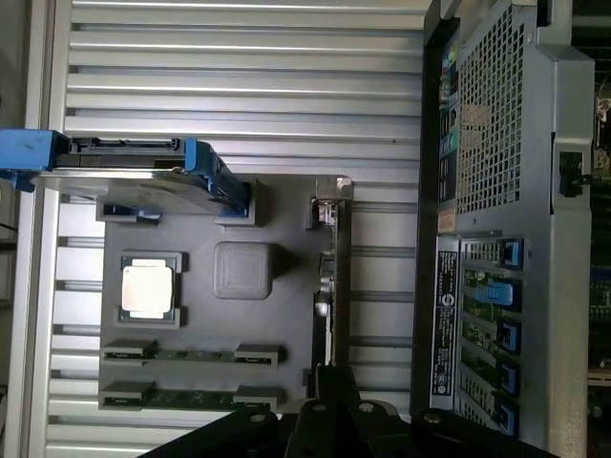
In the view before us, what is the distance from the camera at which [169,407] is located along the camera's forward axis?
30.7cm

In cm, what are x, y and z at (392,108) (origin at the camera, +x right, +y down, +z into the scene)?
(8.0, -11.4, 34.1)

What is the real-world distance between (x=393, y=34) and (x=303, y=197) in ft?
0.569

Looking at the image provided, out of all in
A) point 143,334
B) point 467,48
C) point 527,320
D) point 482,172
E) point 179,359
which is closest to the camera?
point 527,320

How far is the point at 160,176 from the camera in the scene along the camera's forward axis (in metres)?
0.187

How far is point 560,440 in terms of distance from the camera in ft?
0.516

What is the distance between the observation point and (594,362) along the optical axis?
0.303 m

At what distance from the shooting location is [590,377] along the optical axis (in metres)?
0.299

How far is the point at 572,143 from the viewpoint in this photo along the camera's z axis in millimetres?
162

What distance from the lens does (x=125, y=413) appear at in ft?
1.095

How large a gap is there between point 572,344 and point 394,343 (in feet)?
0.598

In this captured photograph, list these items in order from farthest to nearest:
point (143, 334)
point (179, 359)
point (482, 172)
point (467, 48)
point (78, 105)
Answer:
point (78, 105)
point (143, 334)
point (179, 359)
point (467, 48)
point (482, 172)

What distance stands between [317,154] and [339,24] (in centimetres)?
12.4

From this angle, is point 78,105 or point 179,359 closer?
point 179,359

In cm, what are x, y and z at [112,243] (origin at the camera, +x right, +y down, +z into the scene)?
(-17.1, 0.9, 33.2)

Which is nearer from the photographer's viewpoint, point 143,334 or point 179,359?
point 179,359

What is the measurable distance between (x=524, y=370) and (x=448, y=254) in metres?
0.147

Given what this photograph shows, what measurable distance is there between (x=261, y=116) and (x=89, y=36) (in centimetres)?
18.1

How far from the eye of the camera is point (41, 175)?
18.5 cm

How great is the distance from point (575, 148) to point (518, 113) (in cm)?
4.2

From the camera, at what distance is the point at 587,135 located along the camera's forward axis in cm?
16.2

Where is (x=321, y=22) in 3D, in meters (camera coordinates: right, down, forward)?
(0.015, -0.196, 0.345)

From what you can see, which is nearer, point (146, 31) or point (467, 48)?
point (467, 48)
